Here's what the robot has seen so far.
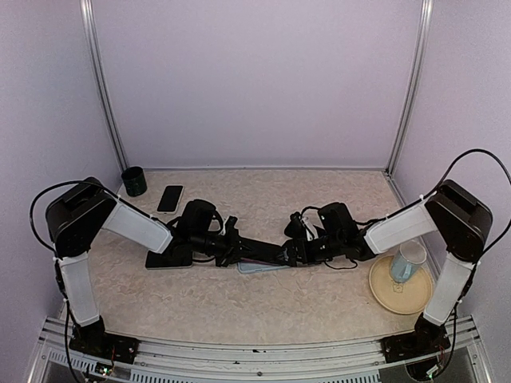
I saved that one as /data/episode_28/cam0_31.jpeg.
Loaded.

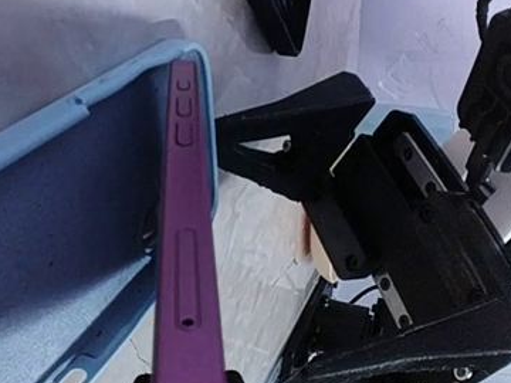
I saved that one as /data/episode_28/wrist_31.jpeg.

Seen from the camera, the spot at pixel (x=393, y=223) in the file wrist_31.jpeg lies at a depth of 0.21 meters.
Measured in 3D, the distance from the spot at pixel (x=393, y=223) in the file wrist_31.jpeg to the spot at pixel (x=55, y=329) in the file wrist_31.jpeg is 0.14 meters.
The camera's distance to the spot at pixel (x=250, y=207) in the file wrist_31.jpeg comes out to 0.28 meters.
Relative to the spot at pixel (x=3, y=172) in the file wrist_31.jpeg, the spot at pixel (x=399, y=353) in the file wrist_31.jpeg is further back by 0.04 meters.
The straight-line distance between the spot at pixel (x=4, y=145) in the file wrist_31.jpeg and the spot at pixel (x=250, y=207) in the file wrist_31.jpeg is 0.19 meters.
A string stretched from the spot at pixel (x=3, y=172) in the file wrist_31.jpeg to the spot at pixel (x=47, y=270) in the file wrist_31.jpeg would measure 0.03 meters.
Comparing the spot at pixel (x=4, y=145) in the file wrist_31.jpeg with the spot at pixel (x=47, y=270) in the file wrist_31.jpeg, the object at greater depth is the spot at pixel (x=47, y=270) in the file wrist_31.jpeg.
